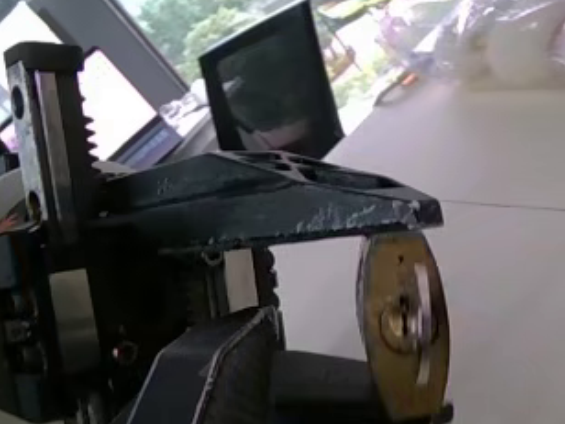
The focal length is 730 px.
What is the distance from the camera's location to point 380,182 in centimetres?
11.8

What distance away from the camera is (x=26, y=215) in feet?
0.52

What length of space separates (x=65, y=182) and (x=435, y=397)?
0.261ft

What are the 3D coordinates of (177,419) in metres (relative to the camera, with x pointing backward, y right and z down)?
(-0.068, -0.010, 0.020)

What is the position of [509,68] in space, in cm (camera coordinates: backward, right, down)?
(-52.7, 16.6, -10.4)

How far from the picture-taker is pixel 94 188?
0.485ft

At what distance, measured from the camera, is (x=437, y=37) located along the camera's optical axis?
1.960 feet

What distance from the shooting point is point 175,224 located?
14.2cm

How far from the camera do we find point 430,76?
0.65 m

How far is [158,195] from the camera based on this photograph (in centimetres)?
14.5

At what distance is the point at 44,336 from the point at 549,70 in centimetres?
44.3

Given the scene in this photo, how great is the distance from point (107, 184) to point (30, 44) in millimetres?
28

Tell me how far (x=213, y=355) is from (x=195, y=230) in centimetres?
6.3

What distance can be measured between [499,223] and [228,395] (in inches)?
14.99

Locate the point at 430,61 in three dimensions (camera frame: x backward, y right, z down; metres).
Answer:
(-0.622, 0.126, -0.127)

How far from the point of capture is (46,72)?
0.471 feet

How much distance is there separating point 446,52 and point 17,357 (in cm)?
51.5

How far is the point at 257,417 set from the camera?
0.09m
